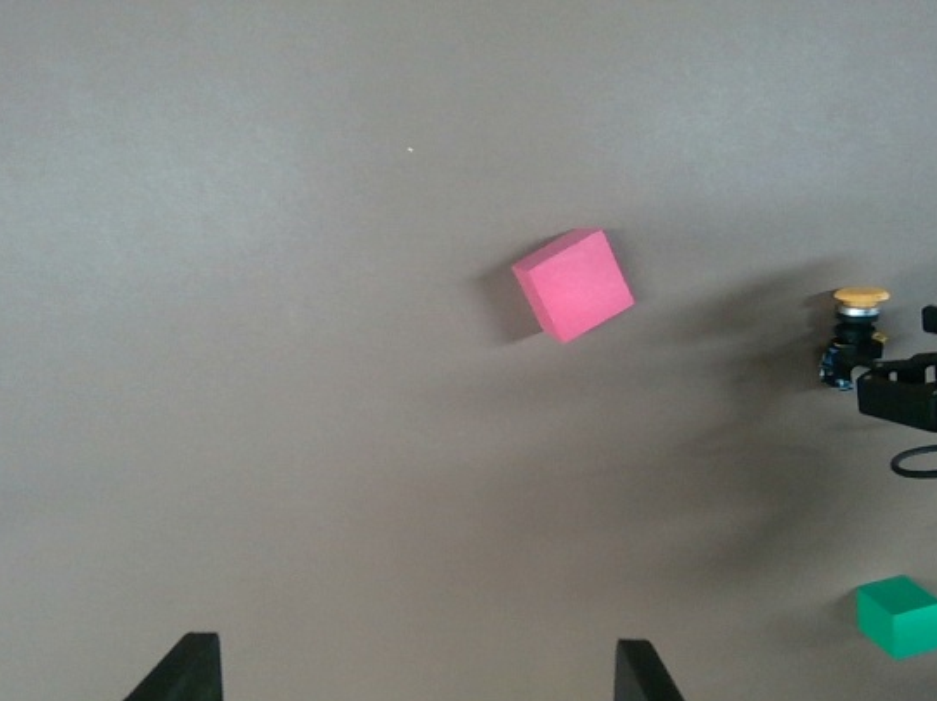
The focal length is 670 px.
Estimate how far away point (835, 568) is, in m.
0.637
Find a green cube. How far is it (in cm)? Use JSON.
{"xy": [899, 615], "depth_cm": 60.0}
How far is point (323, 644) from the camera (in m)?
0.601
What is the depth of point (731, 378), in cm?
57.0
